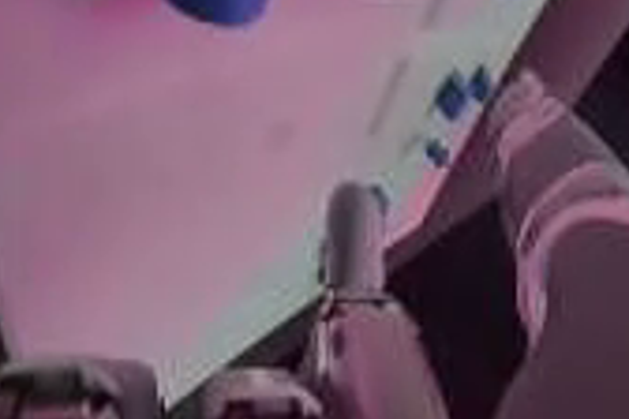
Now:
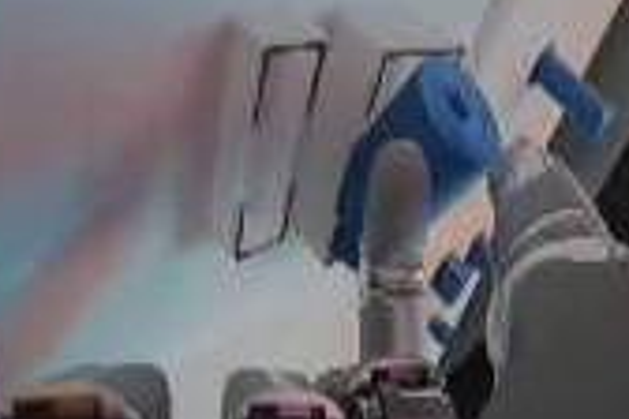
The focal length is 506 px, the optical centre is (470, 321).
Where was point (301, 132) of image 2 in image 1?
out of view
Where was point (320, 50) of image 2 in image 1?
out of view
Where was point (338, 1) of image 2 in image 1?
out of view
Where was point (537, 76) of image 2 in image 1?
out of view
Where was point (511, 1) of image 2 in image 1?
out of view
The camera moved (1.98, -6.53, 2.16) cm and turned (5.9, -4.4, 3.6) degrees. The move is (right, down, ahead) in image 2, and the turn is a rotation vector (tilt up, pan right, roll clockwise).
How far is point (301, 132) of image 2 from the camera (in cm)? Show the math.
Same point in image 1: out of view, so can't triangulate
Depth ~ 12.8 cm
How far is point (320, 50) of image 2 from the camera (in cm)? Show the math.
Same point in image 1: out of view, so can't triangulate
Depth ~ 11.5 cm
